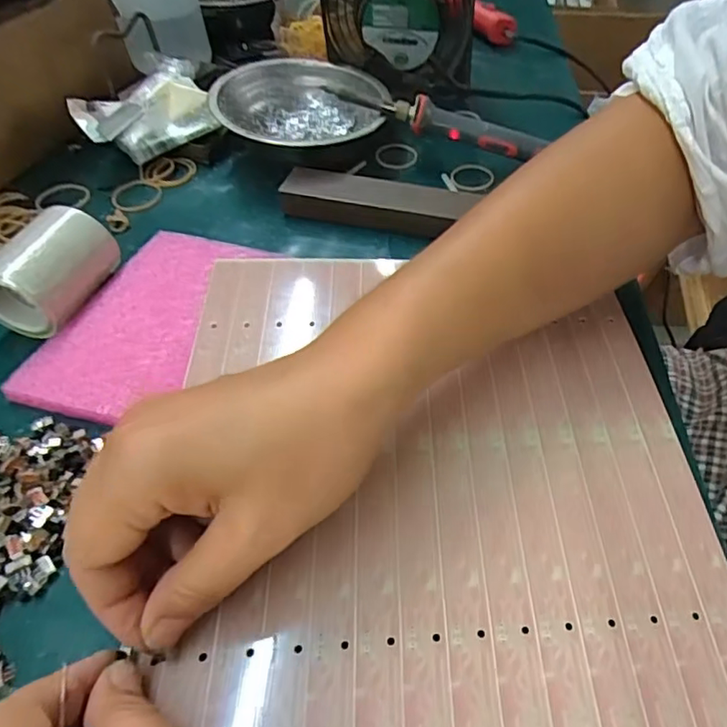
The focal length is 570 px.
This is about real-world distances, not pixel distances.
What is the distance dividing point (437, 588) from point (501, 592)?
0.084ft

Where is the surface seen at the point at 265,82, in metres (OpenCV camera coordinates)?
(-0.072, -0.220, 0.476)

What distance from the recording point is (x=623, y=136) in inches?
9.98

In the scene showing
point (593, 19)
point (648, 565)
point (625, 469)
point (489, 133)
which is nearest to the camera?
point (648, 565)

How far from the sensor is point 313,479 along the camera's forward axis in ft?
0.637

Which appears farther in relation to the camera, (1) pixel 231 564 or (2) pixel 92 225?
(2) pixel 92 225

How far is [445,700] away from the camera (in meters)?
0.194

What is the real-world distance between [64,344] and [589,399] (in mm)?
276

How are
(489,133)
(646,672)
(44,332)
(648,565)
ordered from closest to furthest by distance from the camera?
(646,672) → (648,565) → (44,332) → (489,133)

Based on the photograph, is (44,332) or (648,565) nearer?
(648,565)

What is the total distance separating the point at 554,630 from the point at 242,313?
22.7 cm

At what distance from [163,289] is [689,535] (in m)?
0.305

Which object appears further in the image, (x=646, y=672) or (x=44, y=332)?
(x=44, y=332)

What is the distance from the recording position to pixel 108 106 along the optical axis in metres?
0.459

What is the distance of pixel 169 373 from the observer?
1.008 ft

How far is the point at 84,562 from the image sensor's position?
19.6cm

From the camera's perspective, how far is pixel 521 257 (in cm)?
23.2

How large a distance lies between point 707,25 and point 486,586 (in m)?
0.282

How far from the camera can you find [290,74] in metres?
0.482

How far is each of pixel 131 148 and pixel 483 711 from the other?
425mm

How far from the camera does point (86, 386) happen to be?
0.306 metres

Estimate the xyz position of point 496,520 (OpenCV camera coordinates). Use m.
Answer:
(0.058, 0.068, 0.235)

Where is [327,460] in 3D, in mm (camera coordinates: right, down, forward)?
(-11, 33, 195)
